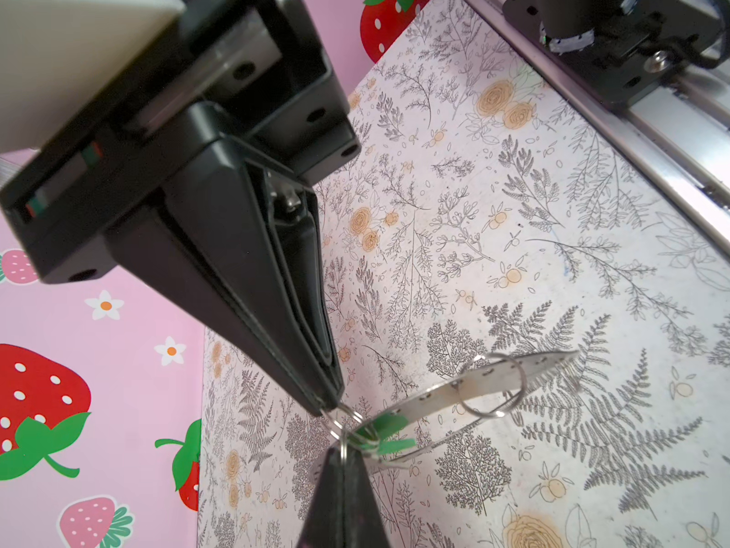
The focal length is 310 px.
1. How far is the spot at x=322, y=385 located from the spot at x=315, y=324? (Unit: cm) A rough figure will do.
2 centimeters.
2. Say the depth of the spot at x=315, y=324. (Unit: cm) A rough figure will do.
11 centimeters.
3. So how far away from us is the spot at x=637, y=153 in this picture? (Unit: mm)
257 millimeters.
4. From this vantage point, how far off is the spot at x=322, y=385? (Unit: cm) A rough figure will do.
10 centimeters.
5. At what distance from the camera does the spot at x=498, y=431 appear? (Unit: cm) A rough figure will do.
26 centimeters.
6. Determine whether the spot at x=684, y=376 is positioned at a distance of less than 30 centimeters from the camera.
Yes.
